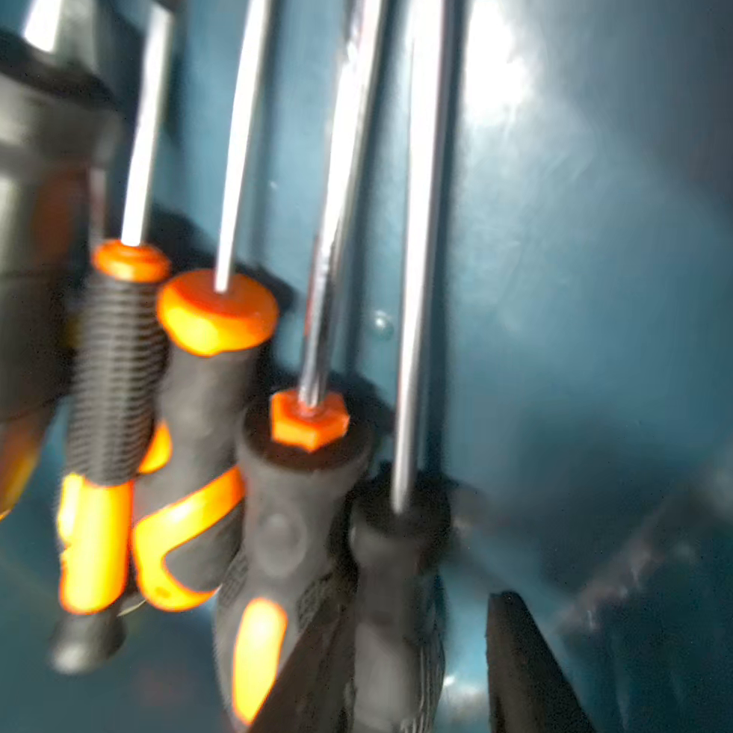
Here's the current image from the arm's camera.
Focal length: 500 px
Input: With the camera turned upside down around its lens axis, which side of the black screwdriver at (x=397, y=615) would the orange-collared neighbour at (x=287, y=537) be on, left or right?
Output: right
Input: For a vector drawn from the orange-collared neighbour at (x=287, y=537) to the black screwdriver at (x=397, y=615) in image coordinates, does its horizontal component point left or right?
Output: right
